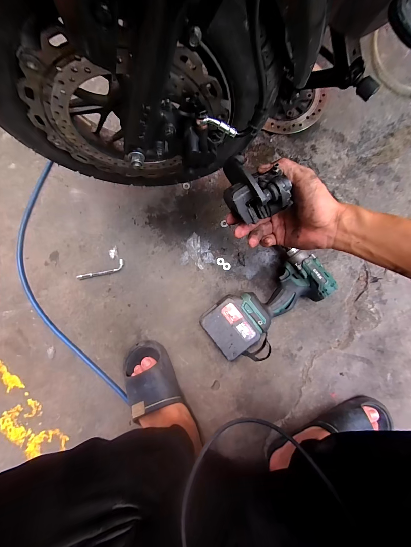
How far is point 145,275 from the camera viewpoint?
1.851 ft

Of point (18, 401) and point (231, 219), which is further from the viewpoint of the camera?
point (18, 401)

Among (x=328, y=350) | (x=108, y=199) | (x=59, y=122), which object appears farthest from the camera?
(x=108, y=199)

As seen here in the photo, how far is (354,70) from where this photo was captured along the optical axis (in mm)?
422

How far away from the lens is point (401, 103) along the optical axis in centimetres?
55.8

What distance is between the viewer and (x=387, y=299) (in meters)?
0.53

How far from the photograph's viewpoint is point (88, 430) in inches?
20.97

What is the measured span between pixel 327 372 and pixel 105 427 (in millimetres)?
529

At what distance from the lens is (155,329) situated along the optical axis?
0.55 meters

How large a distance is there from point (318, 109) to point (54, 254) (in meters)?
0.76

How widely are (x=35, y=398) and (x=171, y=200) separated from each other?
1.922ft

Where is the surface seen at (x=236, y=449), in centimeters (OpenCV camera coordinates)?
(7.0, 40.1, 51.8)

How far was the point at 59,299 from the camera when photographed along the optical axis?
0.57 m

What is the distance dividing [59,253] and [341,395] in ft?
2.47

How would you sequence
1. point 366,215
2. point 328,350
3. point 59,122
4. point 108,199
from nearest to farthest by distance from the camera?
point 366,215
point 59,122
point 328,350
point 108,199

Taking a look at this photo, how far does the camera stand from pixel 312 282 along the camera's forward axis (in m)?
0.48

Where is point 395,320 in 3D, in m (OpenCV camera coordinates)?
(0.438, 0.109, 0.523)

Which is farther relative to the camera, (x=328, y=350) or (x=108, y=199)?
(x=108, y=199)

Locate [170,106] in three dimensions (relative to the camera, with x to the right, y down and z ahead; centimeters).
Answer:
(-4.3, -20.5, 27.8)

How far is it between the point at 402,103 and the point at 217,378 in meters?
0.81

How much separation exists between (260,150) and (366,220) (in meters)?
0.39

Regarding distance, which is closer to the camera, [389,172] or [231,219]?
[231,219]

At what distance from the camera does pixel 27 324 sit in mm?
562
